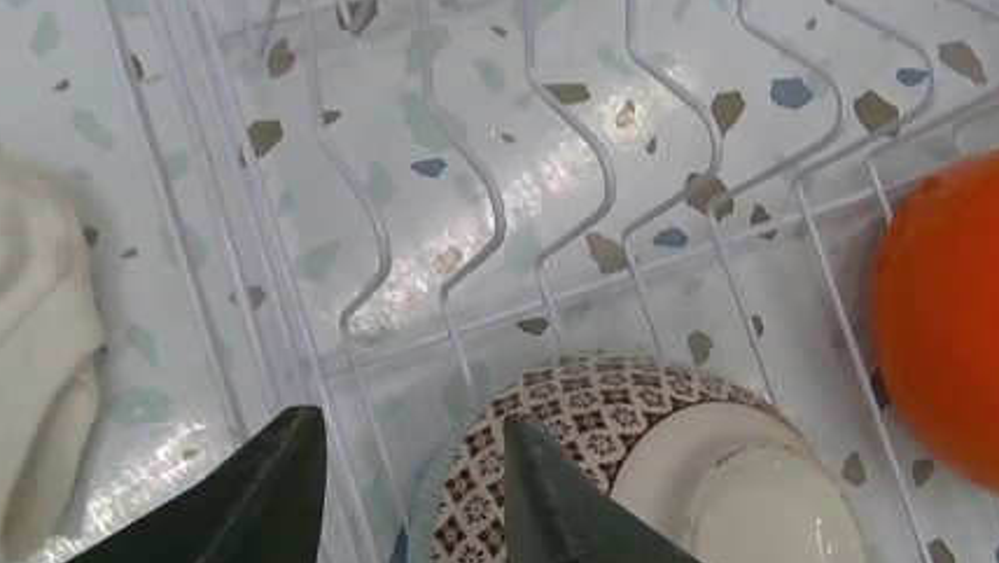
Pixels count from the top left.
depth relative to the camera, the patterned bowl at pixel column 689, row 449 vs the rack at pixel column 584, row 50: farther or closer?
Closer
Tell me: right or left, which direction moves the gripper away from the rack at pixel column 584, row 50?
Left
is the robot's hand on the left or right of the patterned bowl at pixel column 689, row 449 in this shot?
Left
